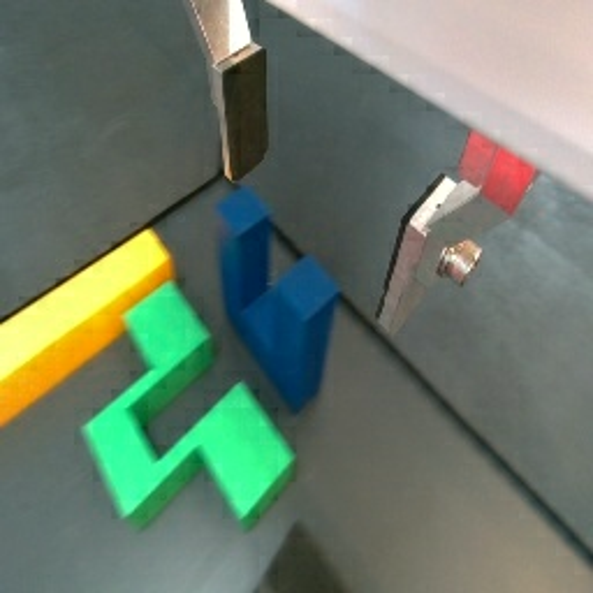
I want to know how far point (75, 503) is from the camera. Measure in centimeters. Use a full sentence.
From the lens, point (75, 503) is about 25.6cm away.

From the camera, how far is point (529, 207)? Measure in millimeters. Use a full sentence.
The distance from the camera to point (529, 207) is 280mm.

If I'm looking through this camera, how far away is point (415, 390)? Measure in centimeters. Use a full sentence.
Point (415, 390) is at a depth of 31.4cm.

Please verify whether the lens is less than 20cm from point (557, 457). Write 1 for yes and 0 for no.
0

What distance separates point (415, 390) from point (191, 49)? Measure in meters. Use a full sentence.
In the real scene, point (415, 390) and point (191, 49) are separated by 0.357m, point to point.

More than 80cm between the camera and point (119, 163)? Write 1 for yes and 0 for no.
0

